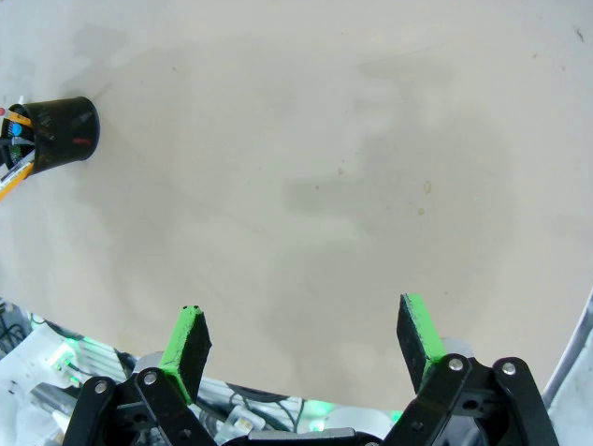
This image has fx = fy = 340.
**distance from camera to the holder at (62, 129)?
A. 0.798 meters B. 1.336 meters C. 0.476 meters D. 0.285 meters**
D.

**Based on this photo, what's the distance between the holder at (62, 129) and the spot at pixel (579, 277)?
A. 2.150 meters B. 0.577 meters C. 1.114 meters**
B.

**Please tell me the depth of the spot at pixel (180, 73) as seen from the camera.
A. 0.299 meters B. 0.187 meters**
A.

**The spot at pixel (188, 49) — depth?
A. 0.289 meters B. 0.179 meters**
A.

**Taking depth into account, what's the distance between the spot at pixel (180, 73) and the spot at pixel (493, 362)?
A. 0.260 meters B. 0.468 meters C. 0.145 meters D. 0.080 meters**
B.

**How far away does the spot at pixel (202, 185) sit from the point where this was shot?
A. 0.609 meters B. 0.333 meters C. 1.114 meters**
B.

